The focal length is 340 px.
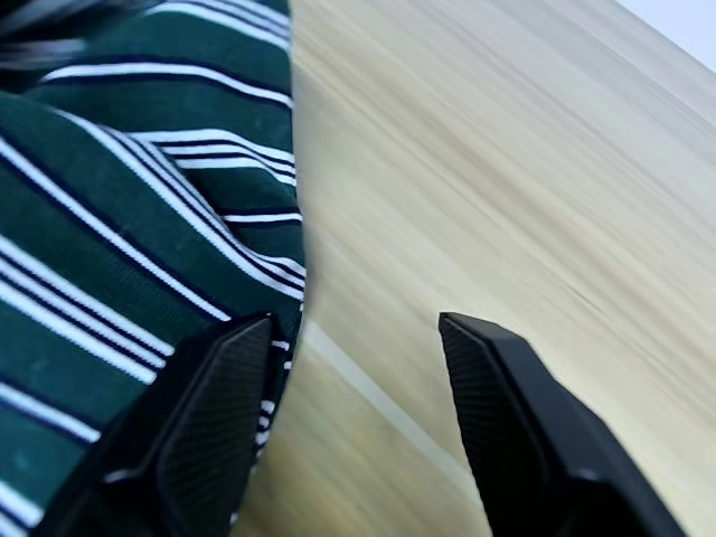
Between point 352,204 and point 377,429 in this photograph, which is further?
point 352,204

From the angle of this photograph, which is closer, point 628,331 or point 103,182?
point 103,182

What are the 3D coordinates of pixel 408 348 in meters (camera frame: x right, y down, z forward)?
(0.017, 0.019, 0.112)

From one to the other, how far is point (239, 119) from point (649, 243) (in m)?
0.21

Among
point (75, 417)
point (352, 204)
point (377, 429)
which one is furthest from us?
point (352, 204)

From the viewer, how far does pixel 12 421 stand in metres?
0.07

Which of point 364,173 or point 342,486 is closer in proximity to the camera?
point 342,486

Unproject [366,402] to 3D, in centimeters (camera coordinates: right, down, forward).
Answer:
(0.2, 3.3, 10.0)

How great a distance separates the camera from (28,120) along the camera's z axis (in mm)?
84

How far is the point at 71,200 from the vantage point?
3.37 inches

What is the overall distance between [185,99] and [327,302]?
0.272 ft

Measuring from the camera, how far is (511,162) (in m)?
0.18

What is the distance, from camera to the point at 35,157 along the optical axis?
0.273 ft

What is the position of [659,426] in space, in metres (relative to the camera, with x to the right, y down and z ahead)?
(0.114, 0.052, 0.128)

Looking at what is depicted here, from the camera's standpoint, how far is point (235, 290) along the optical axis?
0.10m

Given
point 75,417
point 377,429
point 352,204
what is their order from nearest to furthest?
1. point 75,417
2. point 377,429
3. point 352,204

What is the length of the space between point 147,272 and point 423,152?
0.13 metres

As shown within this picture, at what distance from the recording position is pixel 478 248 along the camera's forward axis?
0.14 m

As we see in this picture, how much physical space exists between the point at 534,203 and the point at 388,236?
0.294 feet

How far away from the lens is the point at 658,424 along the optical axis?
12.8 centimetres

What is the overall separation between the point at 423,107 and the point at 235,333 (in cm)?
16.1

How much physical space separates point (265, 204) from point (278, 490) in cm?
8.2

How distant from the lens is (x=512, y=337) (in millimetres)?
75
